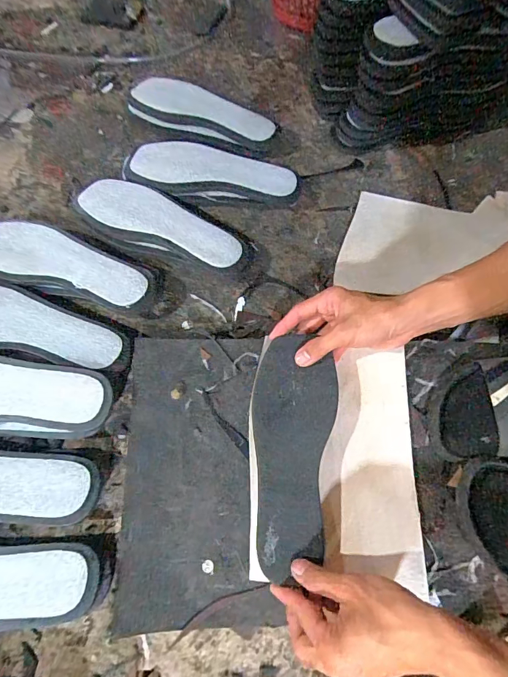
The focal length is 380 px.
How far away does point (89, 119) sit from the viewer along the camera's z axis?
603mm

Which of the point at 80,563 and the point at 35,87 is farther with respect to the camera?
the point at 35,87

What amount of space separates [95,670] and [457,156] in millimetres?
827

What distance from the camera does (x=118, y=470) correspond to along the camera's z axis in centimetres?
42.4

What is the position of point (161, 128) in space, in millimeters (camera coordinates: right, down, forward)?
(-144, -326, 590)

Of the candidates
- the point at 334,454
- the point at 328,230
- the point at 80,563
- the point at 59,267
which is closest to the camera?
the point at 80,563

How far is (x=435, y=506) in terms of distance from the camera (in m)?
0.405

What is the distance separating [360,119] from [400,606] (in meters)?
0.605

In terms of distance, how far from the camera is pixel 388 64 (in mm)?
482

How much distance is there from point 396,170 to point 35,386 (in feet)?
1.921

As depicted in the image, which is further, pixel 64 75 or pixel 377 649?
pixel 64 75

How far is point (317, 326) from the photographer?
1.482 feet

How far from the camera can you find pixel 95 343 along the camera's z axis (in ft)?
1.444

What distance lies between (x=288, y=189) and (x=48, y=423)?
43.1cm

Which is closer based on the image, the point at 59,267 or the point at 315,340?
the point at 315,340

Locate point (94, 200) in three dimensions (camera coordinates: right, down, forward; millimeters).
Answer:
(-212, -183, 505)

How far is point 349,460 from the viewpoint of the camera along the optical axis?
425 millimetres

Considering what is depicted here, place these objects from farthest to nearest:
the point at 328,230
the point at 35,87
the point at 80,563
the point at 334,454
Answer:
the point at 35,87
the point at 328,230
the point at 334,454
the point at 80,563

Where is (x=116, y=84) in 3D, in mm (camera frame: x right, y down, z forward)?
(-232, -431, 644)

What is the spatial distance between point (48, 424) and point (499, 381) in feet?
1.618

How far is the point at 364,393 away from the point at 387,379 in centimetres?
3.3

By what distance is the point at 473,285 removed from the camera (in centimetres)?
37.0

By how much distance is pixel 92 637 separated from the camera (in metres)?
0.373
